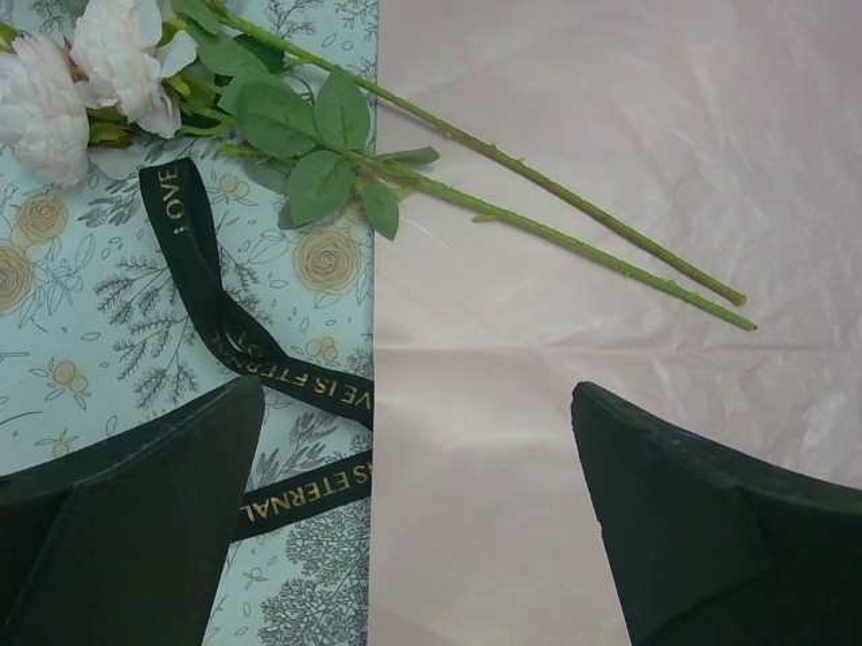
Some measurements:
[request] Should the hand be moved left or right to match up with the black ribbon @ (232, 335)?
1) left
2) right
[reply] 1
